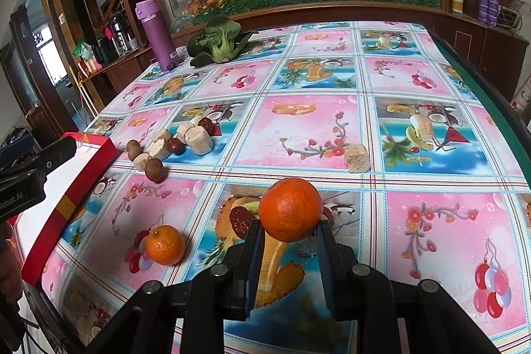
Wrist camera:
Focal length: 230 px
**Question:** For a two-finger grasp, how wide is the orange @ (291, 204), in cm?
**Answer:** Around 3.0 cm, I'd say.

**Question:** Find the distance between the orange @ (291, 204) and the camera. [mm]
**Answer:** Maybe 107 mm.

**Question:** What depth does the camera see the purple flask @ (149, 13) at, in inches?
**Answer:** Estimated at 16.3 in.

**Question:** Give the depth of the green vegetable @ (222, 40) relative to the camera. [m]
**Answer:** The camera is 0.424 m from the green vegetable @ (222, 40).

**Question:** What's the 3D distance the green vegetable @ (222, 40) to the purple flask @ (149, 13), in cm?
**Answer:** Straight line: 24.9 cm.

